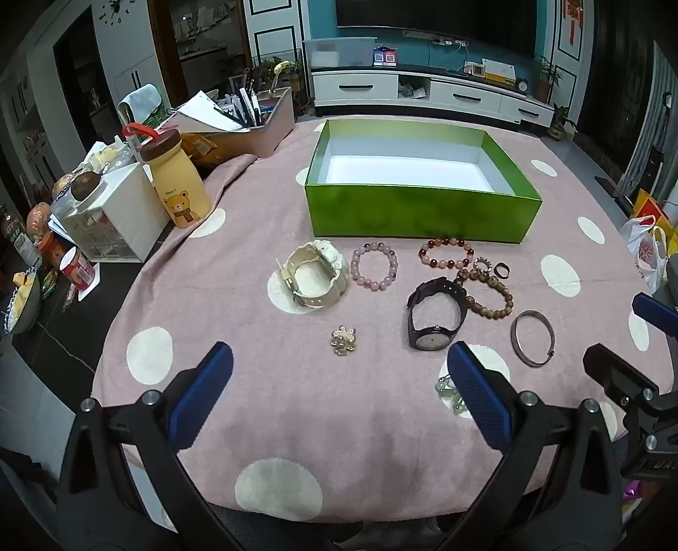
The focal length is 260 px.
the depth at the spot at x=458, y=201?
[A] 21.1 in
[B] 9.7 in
B
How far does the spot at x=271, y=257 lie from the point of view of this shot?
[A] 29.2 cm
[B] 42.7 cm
A
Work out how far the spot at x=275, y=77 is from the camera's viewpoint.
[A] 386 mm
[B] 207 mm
A
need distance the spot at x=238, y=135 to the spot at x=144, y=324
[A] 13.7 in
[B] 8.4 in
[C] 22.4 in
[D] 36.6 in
A
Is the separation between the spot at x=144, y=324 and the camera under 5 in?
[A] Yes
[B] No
B
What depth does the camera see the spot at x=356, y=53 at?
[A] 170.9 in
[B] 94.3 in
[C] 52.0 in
C
